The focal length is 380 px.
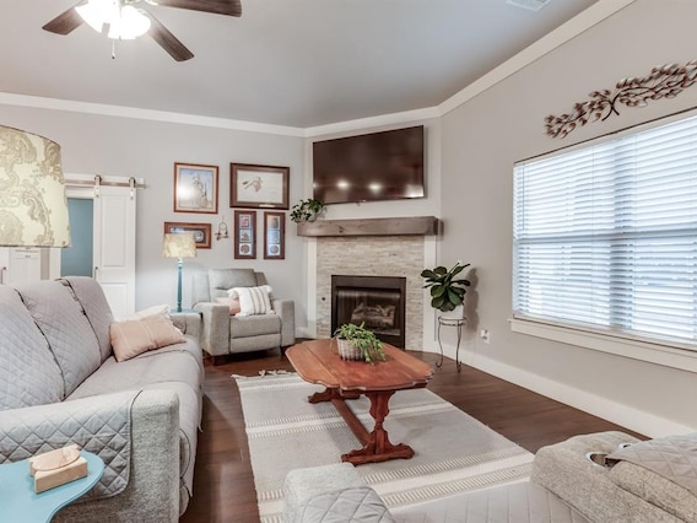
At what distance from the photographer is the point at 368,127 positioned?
4787 millimetres

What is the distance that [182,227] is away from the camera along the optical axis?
465 centimetres

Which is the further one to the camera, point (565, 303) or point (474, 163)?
point (474, 163)

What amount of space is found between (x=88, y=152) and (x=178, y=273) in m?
1.70

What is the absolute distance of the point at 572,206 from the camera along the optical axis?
2912mm

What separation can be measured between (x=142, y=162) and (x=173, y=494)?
165 inches

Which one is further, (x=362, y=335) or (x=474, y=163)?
(x=474, y=163)

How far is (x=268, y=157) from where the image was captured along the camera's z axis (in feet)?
16.5

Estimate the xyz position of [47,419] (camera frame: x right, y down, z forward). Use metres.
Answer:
(-0.97, 0.50, 1.20)

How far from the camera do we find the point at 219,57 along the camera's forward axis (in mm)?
3334

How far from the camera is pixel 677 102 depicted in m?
2.25

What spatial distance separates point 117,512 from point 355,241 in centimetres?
387

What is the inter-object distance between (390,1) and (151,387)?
2.86 metres

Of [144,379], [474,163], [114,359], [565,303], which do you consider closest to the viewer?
[144,379]

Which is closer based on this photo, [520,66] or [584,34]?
[584,34]

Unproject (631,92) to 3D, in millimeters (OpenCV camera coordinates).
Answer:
(1863, -1112, 2501)

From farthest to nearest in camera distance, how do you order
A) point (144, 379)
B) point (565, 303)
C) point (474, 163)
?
point (474, 163) > point (565, 303) > point (144, 379)

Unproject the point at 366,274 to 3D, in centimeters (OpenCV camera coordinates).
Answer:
(23, 16, 480)

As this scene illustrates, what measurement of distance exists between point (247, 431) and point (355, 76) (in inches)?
128

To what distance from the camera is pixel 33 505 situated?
93 centimetres

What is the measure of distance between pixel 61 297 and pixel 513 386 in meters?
3.40

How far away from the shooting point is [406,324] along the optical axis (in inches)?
181

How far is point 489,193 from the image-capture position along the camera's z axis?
3.73 metres
